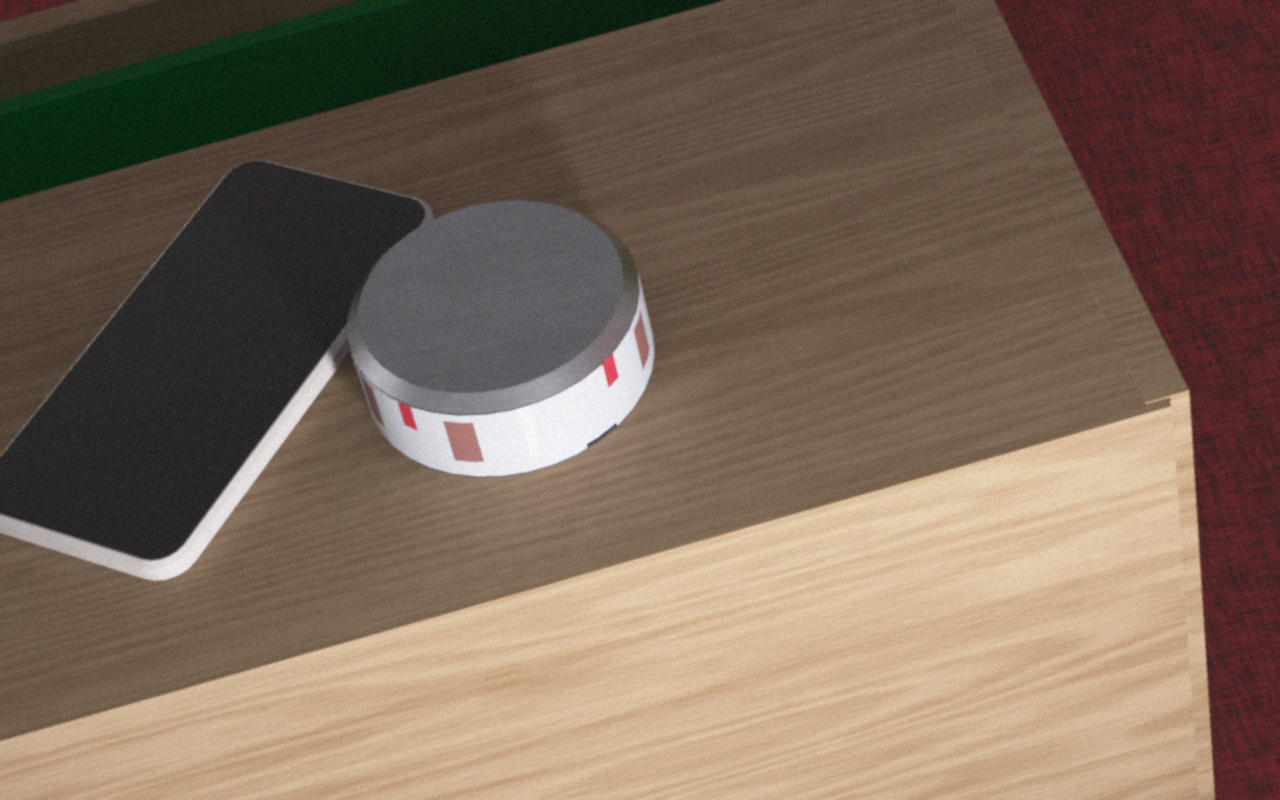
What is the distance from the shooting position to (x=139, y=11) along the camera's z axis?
3.723 ft

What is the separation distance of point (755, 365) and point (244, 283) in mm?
162

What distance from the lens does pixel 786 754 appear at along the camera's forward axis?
976mm

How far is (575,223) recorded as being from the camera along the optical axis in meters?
0.95

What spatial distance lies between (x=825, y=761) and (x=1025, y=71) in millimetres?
221

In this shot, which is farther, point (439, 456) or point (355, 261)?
point (355, 261)

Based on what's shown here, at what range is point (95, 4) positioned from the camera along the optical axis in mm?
1136

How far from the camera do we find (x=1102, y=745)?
39.70 inches

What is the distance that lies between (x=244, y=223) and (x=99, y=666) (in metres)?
0.17

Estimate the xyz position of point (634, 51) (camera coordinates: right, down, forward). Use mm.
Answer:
(-2, -112, 1049)

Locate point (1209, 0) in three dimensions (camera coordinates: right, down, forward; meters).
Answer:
(0.571, -0.401, 3.284)

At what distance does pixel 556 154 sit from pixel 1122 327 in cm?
19.5

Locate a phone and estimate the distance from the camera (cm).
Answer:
[200, 371], 96.9 cm

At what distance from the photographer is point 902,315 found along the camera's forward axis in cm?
94.9

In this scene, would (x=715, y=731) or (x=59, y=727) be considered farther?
(x=715, y=731)

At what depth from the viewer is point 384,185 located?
1025mm

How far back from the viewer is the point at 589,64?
1.05 metres
